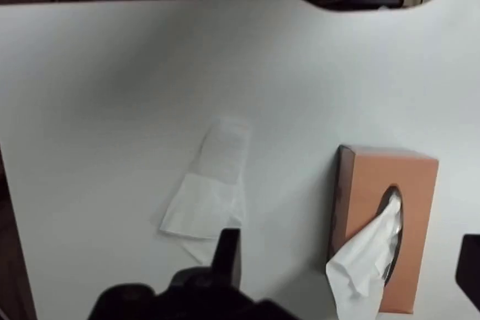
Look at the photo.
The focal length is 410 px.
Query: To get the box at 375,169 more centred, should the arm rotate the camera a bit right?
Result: yes
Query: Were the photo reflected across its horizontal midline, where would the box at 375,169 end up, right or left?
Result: right
